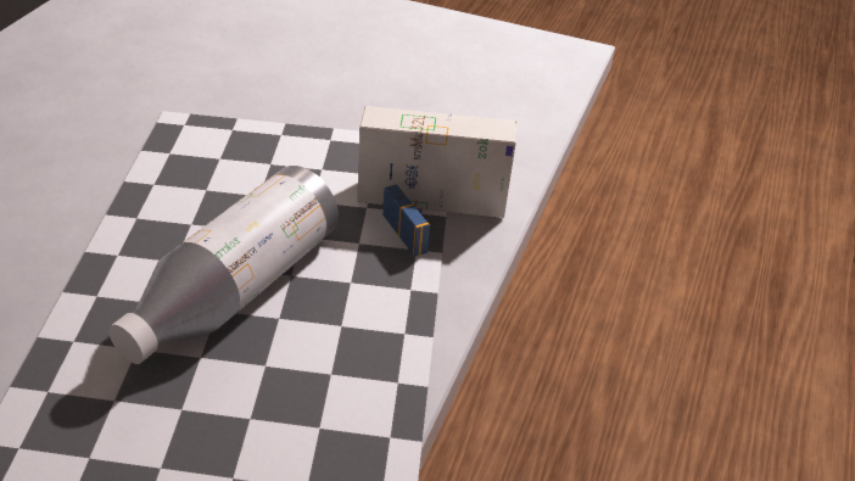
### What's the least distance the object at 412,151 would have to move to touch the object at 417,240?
0.007m

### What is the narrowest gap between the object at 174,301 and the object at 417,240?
0.047m

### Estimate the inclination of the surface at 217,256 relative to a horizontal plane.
23°

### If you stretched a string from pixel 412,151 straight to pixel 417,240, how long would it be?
0.070m

